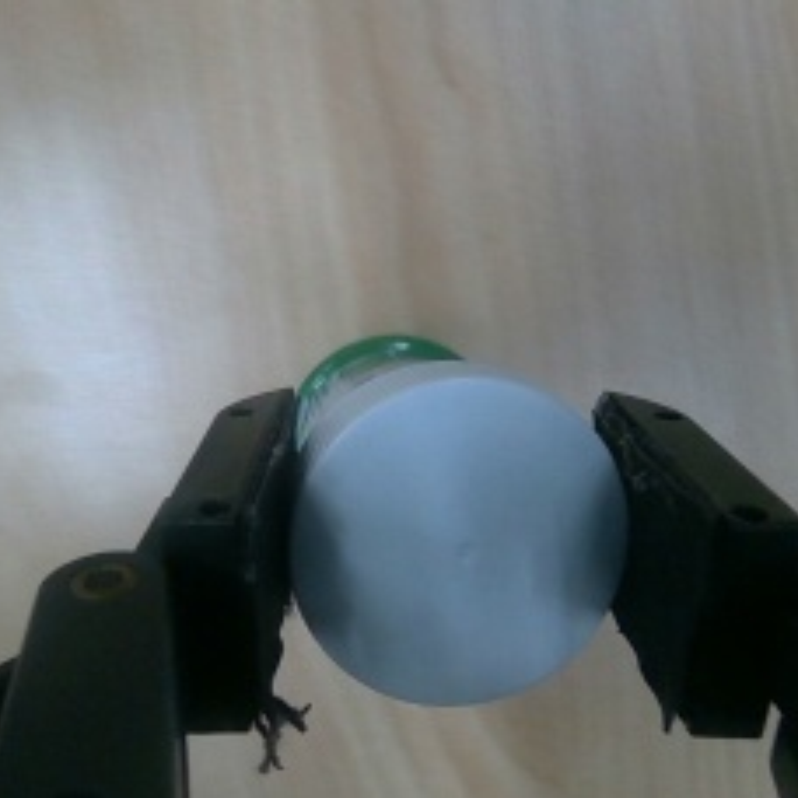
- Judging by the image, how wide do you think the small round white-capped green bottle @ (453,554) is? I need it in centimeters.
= 3.8
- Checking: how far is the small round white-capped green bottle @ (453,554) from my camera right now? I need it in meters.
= 0.085
